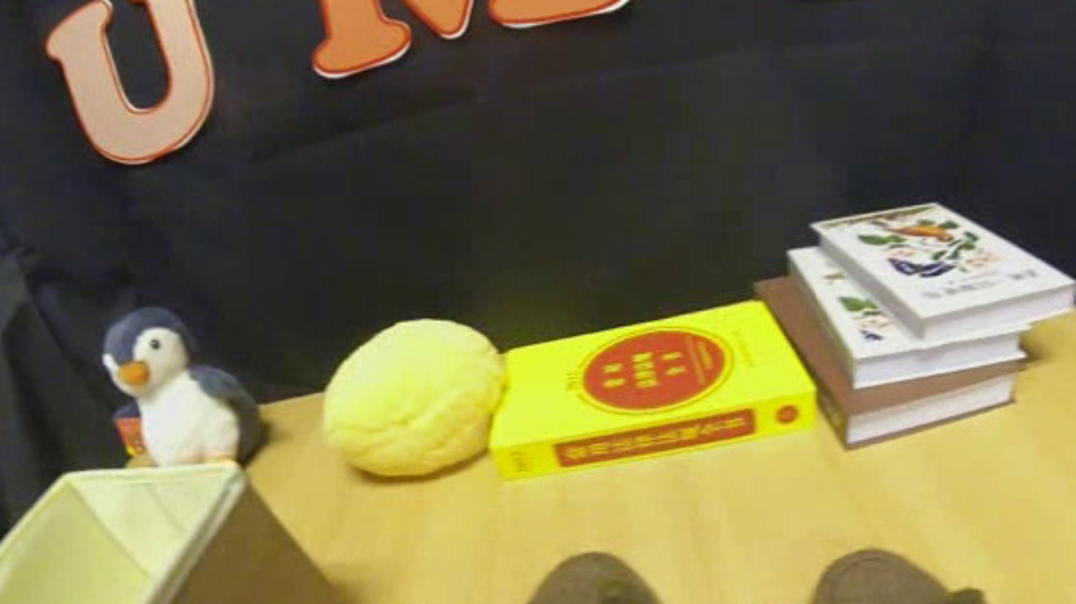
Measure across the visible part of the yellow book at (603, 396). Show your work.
Physical size ≈ 24.9 cm
Endpoints: (493, 417), (797, 361)
Size in pixels = √((797 - 493)² + (417 - 361)²) = 309 px
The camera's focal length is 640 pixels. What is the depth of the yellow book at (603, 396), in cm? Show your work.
Distance = focal length · physical size / size in pixels = 640 · 24.9 / 309 = 51.6 cm
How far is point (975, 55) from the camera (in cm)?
57.4
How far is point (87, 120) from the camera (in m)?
0.620
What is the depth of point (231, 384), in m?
0.571
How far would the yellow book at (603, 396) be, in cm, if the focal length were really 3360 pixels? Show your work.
Distance = focal length · physical size / size in pixels = 3360 · 24.9 / 309 = 270.8 cm
